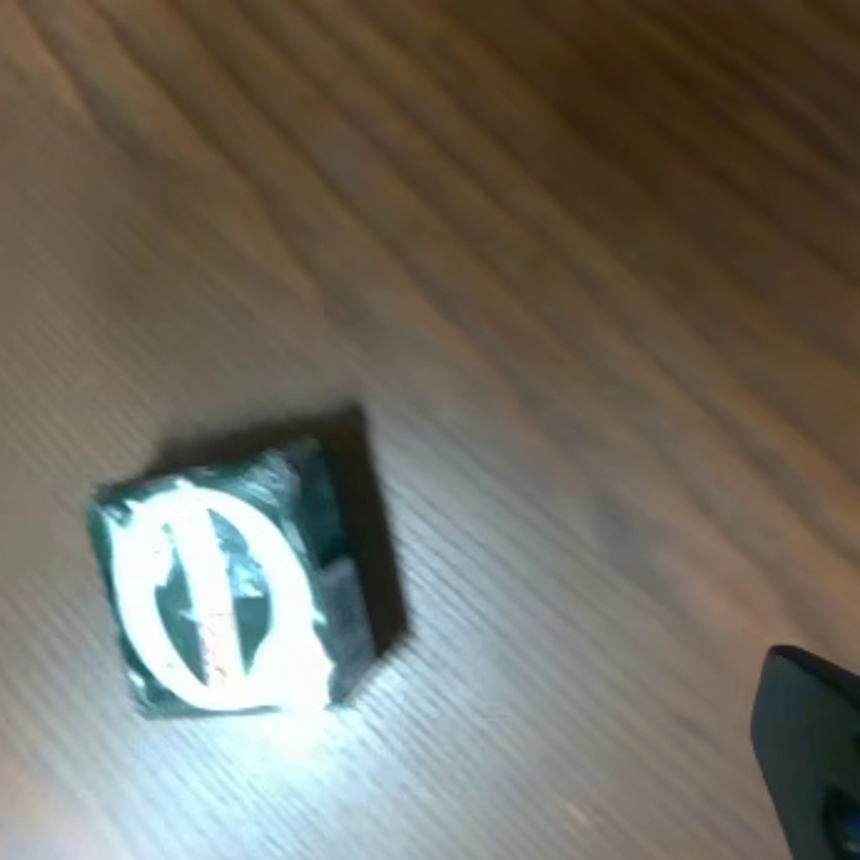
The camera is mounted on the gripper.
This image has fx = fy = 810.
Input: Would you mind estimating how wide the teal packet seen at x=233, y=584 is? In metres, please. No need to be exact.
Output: Roughly 0.07 m.
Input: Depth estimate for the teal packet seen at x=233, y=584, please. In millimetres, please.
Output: Roughly 199 mm.
